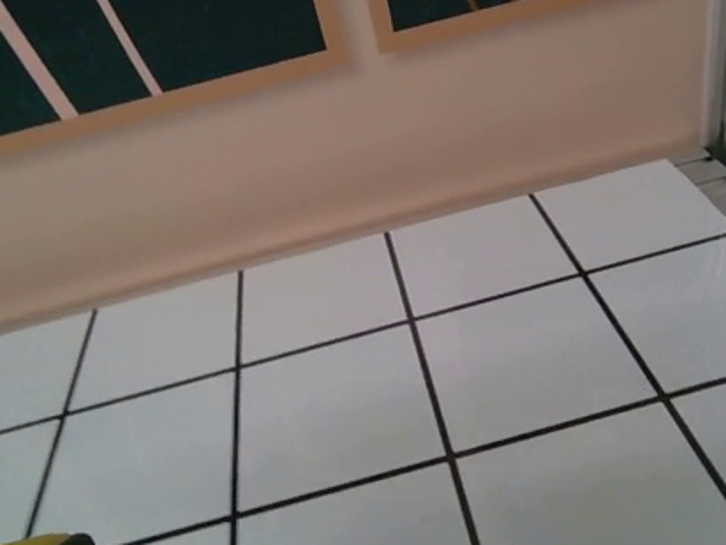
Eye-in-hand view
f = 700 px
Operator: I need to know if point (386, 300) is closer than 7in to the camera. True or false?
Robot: False
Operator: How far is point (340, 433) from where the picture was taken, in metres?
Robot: 0.336m
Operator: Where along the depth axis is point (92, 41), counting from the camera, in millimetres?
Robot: 426mm
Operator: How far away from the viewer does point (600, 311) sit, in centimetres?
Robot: 36.0cm
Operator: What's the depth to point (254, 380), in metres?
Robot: 0.382m
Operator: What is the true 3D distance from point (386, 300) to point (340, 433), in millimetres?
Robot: 99mm
